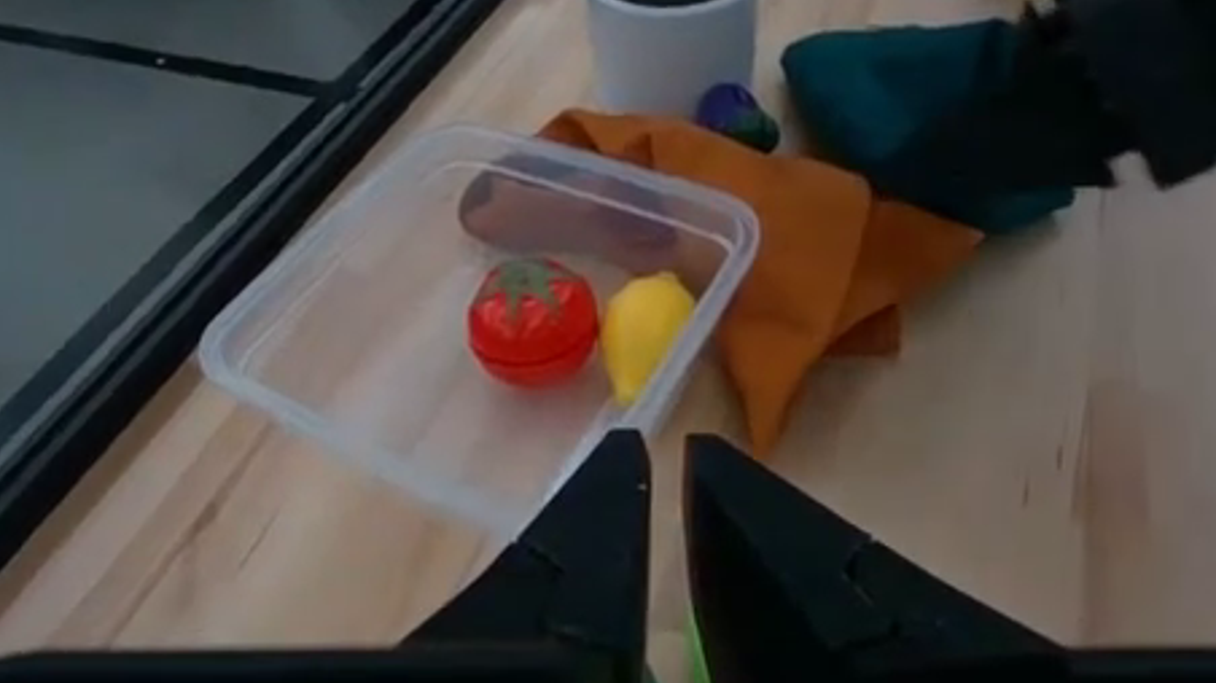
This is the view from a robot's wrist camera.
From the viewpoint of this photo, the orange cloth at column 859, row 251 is 36.2 centimeters away.
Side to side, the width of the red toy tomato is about 5.1 centimeters.
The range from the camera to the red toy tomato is 34.6 centimeters.
